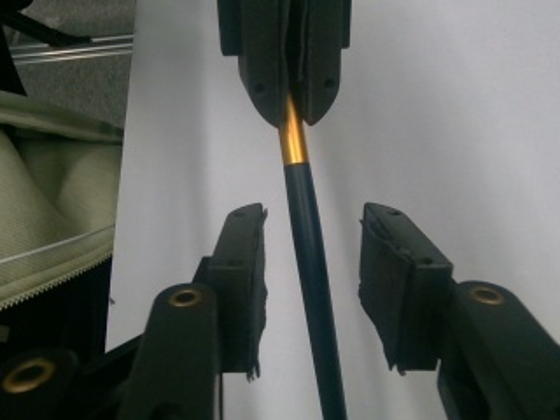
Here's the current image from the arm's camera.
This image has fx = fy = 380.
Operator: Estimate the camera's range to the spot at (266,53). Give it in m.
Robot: 0.092
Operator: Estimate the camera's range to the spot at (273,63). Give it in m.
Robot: 0.093
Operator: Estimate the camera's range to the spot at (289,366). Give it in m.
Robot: 0.170
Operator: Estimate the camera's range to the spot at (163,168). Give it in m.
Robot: 0.218
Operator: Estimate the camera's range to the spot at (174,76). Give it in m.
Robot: 0.250
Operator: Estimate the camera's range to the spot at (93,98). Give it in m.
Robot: 1.161
